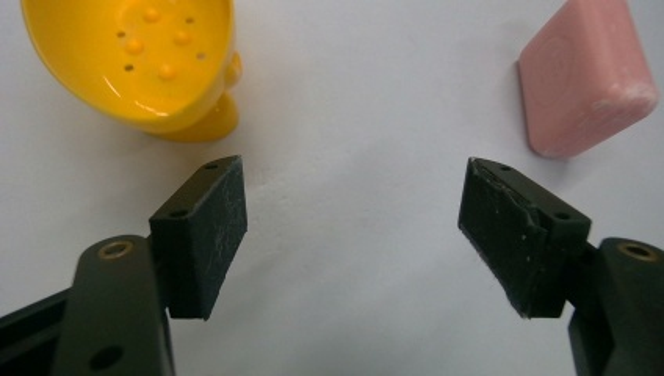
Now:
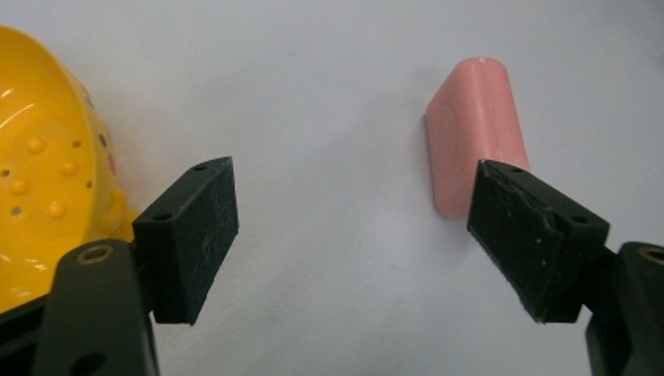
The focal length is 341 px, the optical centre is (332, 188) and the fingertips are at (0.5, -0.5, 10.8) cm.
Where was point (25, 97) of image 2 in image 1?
out of view
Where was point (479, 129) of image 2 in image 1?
[601, 51]
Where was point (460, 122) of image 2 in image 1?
[576, 46]
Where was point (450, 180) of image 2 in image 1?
[552, 109]
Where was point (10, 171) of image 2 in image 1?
[125, 33]
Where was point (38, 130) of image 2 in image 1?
[155, 2]
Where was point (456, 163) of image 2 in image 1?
[566, 89]
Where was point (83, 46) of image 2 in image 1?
out of view
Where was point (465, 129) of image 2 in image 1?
[583, 51]
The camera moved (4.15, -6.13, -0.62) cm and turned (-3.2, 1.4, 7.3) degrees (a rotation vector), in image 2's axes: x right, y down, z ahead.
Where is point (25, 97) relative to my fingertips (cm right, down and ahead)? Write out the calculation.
In image 1: out of view, so can't triangulate
Depth by eye ≈ 16.4 cm
Right of the camera = (x - centre x) * depth / focal length = (25 - 332) * 16.4 / 341 = -14.8 cm
Down from the camera = (y - centre y) * depth / focal length = (97 - 188) * 16.4 / 341 = -4.4 cm
Offset = (right, down, depth) - fingertips = (-14.8, -4.4, 16.4) - (0.5, -0.5, 10.8) = (-15.3, -3.9, 5.6) cm
Between the fingers? no
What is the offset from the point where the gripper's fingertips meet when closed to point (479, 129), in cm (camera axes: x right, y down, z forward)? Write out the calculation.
In image 1: (601, 51)
Lens distortion: small
With the camera's turn undone = (601, 51) rotated by (3.2, -1.4, -7.3) degrees = (574, -2)
Shift in y = -2 - 129 = -131 px
Pixels from centre = -2 - 188 = -190 px
Depth = (focal length * move down - pixels from centre * move ahead) / shift = (341 * (-6.13) - (-190) * (-0.62)) / (-131) = (-2090.33 - 117.8) / (-131) = -2208.13 / (-131) = 16.9 cm
Right of the camera = (x - centre x) * depth / focal length = (479 - 332) * 16.9 / 341 = 7.3 cm
Down from the camera = (y - centre y) * depth / focal length = (129 - 188) * 16.9 / 341 = -2.9 cm
Offset = (right, down, depth) - fingertips = (7.3, -2.9, 16.9) - (0.5, -0.5, 10.8) = (6.8, -2.4, 6.1) cm
Between the fingers? no
